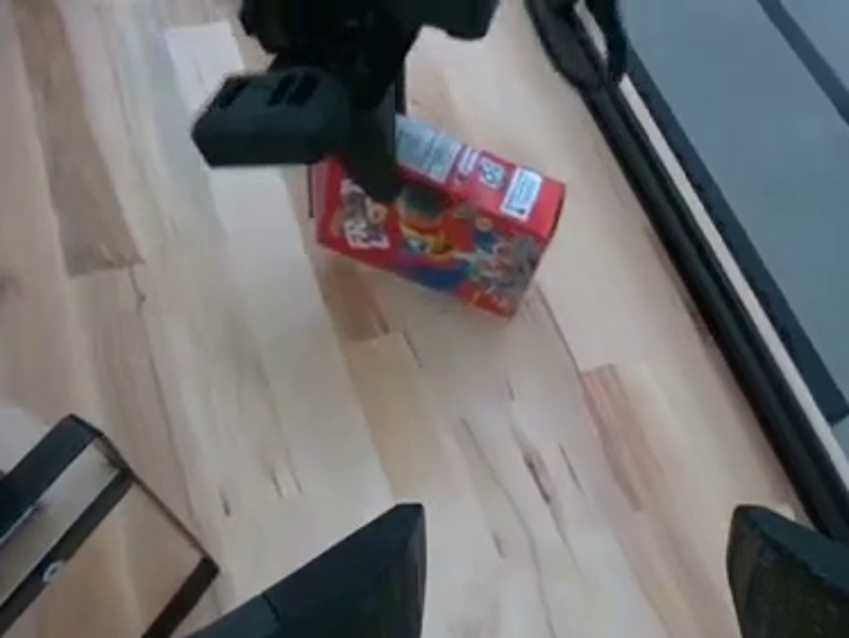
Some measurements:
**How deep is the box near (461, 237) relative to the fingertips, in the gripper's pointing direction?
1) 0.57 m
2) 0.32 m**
2) 0.32 m

